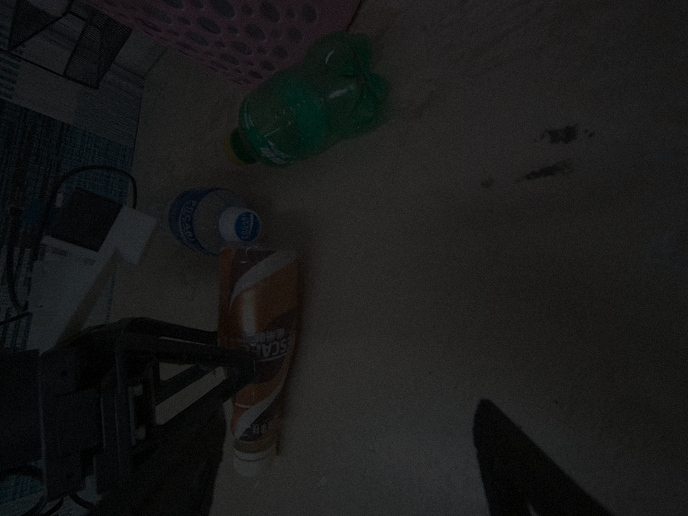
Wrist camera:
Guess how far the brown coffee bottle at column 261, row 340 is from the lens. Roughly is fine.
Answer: 8 inches.
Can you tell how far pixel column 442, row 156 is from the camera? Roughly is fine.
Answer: 7 inches.
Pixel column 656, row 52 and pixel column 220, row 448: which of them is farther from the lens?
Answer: Pixel column 656, row 52.
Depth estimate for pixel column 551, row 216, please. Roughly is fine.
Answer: 6 inches.
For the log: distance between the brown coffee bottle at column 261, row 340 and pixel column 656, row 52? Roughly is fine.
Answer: 10 inches.
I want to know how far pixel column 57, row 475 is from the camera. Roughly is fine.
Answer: 5 inches.
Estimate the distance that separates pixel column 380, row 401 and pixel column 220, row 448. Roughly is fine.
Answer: 5 inches.
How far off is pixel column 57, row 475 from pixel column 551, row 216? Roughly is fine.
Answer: 10 inches.
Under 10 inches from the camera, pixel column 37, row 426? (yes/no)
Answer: Yes.
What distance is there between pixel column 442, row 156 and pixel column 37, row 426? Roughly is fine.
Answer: 10 inches.
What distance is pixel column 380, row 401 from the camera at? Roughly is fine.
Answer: 7 inches.
